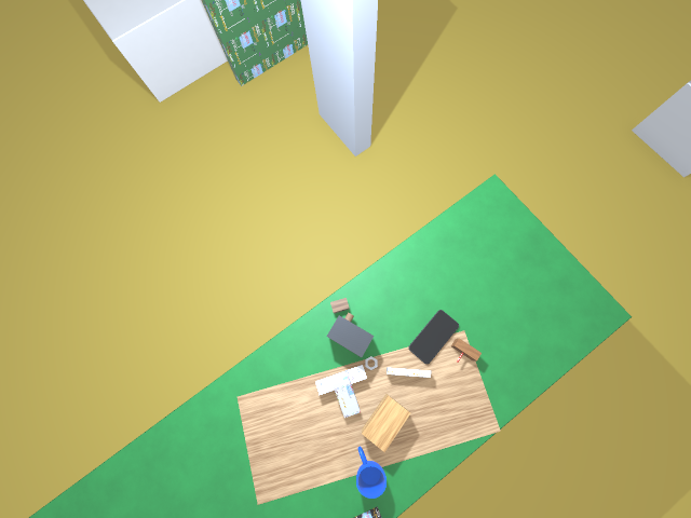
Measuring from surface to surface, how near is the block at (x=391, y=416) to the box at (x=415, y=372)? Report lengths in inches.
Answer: about 2.0 inches
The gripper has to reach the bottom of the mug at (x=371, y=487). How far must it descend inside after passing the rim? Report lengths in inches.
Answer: about 2.4 inches
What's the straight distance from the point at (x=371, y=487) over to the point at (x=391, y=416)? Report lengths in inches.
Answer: about 7.4 inches
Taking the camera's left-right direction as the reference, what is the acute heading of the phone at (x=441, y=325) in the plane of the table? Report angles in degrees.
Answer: about 48°
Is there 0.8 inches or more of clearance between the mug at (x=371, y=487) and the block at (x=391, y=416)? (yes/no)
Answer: yes
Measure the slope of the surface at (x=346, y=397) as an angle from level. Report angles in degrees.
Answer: about 27°
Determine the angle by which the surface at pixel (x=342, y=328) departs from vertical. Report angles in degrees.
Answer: about 90°
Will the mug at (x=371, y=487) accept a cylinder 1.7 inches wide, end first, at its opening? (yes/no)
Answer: yes
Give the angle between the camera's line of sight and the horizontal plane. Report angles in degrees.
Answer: about 75°
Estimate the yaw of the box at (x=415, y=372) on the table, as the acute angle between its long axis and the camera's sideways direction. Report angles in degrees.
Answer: about 4°
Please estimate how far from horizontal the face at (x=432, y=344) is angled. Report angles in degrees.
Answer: about 0°
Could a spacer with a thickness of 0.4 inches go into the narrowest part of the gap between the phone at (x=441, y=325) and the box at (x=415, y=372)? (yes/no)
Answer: yes
